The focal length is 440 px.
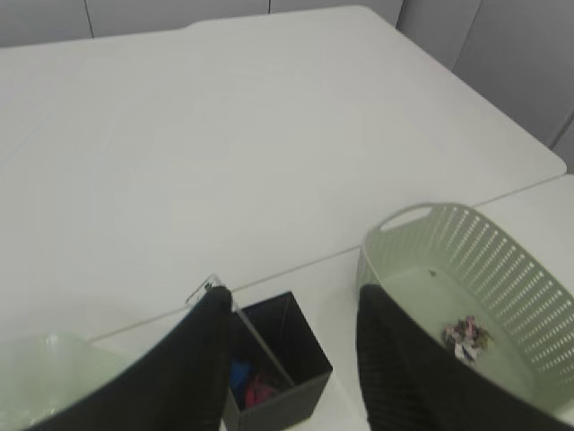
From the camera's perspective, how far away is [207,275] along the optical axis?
477 mm

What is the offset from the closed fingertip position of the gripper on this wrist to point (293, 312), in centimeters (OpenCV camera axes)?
(0.2, 5.6, 23.0)

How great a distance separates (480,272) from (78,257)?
16.94 inches

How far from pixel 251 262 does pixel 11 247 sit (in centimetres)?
25.6

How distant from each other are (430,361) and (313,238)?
0.447 metres

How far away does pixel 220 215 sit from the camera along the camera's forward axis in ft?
1.763

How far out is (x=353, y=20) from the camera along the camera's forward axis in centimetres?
94.9

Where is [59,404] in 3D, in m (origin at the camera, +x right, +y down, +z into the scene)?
(-0.188, 0.167, 0.366)

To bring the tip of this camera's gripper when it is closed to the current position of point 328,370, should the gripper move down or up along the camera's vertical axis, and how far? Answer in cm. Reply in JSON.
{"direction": "down", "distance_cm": 8.7}

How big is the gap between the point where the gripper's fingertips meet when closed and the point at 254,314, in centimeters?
22.9

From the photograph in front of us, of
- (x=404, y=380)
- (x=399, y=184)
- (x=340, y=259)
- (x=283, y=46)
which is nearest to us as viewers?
(x=404, y=380)

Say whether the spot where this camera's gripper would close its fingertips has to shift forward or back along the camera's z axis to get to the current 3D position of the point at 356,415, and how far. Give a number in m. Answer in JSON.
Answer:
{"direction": "forward", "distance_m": 0.273}

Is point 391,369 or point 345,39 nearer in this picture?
point 391,369

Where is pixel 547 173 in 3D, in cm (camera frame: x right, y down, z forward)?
(38.6, -4.0, 66.2)

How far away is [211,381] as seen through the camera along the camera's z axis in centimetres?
9.3

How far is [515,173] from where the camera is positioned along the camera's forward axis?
0.654 m

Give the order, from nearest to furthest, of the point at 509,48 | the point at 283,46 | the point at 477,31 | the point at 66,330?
the point at 66,330 < the point at 283,46 < the point at 509,48 < the point at 477,31

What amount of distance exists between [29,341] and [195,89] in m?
0.465

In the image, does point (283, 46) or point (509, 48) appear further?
point (509, 48)

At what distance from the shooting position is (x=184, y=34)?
83.0 cm

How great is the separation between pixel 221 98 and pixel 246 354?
1.517 ft

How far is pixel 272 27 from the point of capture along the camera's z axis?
0.891m

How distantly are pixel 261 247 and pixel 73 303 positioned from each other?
0.658 ft

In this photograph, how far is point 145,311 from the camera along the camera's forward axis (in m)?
0.441

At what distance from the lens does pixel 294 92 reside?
74.1 cm

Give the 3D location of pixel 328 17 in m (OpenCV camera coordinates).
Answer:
(0.086, -0.390, 0.946)

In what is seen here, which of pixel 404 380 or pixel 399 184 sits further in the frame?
pixel 399 184
